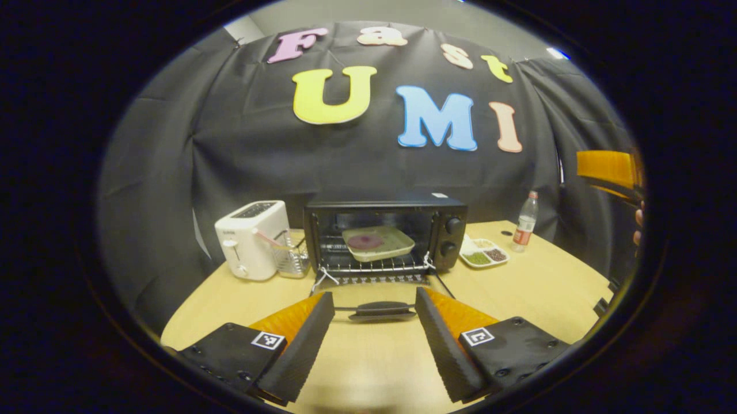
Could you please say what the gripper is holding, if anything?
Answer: Nothing; its jaws are open.
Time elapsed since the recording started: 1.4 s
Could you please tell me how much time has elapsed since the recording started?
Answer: 1.4 s
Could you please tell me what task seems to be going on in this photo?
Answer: A gripper seems to be putting a food container into a small oven or taking it out.
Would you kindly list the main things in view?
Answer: Toaster, oven, container, divided dish, bottle, table, colourful letters, black curtain
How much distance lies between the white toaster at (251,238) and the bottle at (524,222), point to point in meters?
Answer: 0.77 m
